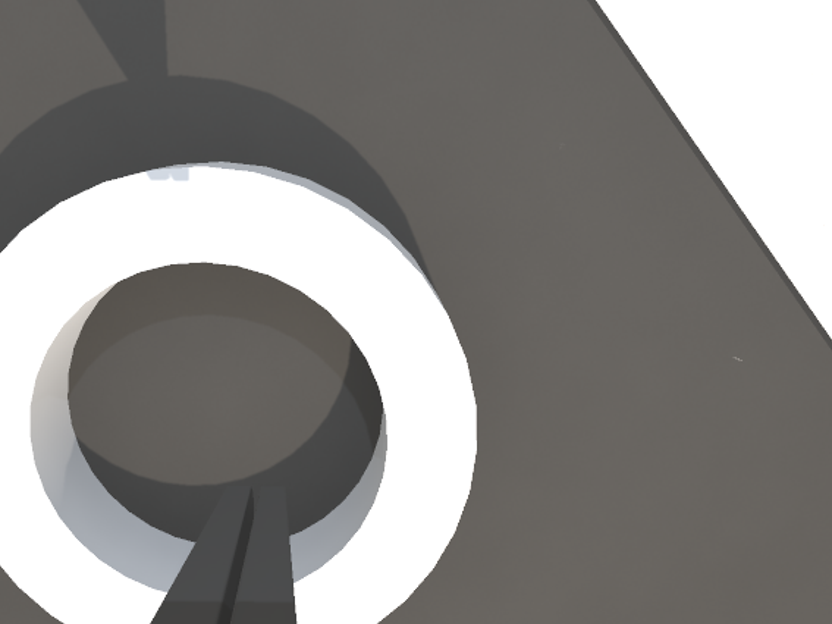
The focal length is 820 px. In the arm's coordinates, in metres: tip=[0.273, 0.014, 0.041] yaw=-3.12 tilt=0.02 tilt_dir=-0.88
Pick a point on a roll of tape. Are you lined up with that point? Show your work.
Roll of tape: pixel (46, 466)
Spot straight below the gripper: (299, 356)
Error right in the image ~ -0.054 m
Error up in the image ~ -0.022 m
Image right, in the arm's axes = (cos(yaw), sin(yaw)) = (cos(-3.12), sin(-3.12)) = (-1.000, -0.022)
Image up, in the arm's axes = (-sin(yaw), cos(yaw)) = (0.022, -1.000)
Move = error right * image right + error up * image up = -0.054 * (-1.000, -0.022) + (-0.022) * (0.022, -1.000) = (0.054, 0.023) m
New position = tip + move = (0.273, 0.014) + (0.054, 0.023) = (0.327, 0.037) m
Length of the move = sqrt(0.054**2 + 0.023**2) = 0.059 m
Lined up (within 0.02 m)? 0.059 >= 0.02, so no
